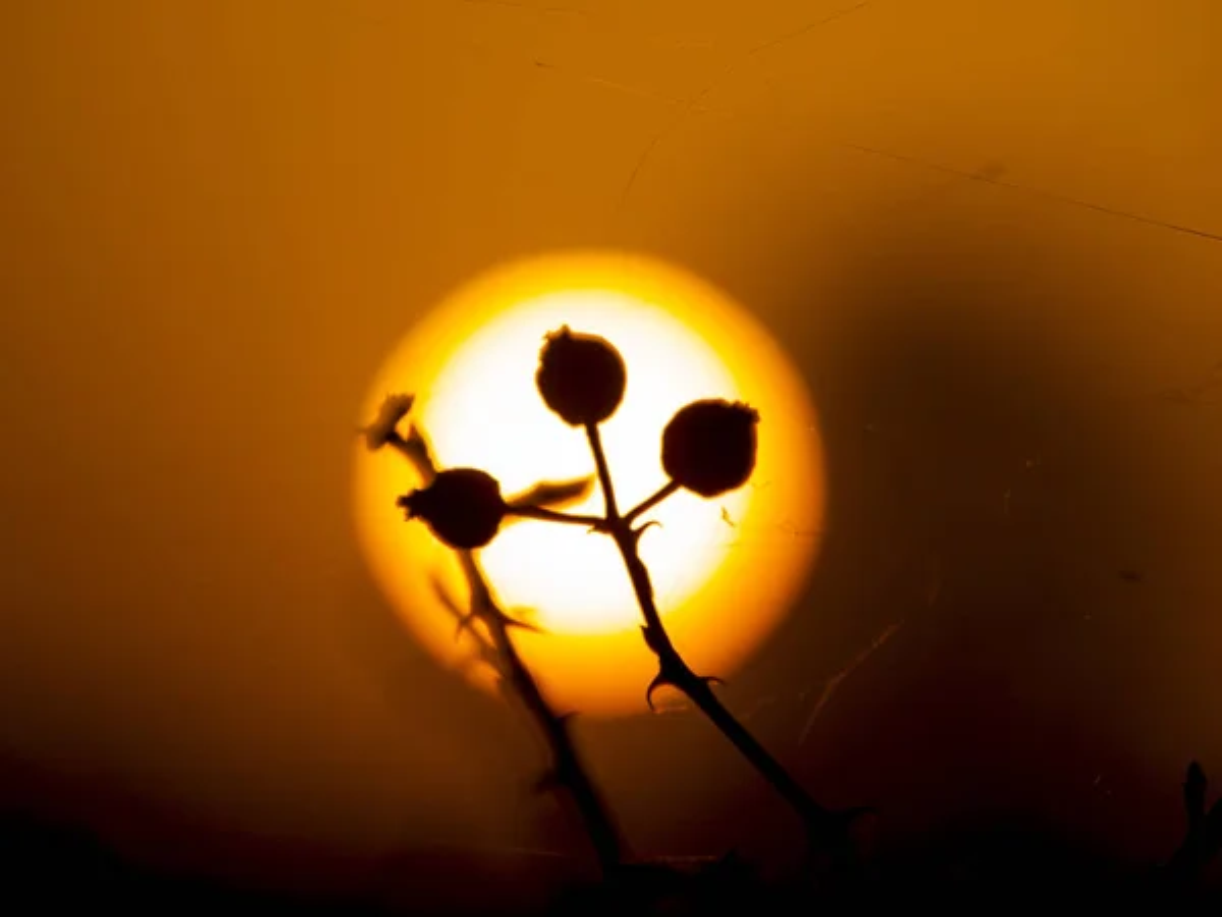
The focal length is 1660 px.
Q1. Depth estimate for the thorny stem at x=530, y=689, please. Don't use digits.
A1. Ten inches.

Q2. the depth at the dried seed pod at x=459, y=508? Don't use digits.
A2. Nine inches.

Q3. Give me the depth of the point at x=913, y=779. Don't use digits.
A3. Twelve inches.

